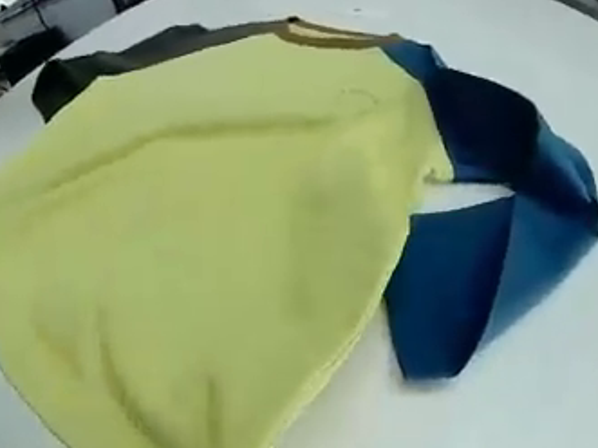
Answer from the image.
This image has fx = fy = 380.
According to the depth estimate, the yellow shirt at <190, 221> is 20.4 cm from the camera.
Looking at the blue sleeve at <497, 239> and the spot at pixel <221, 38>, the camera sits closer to the blue sleeve at <497, 239>.
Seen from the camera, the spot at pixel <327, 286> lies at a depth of 16.6 cm.
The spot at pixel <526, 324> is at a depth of 15.6 cm.
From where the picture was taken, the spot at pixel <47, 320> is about 16.6 cm away.
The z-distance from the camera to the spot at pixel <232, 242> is 19.0 cm.
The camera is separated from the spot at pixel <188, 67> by 35.3 cm.
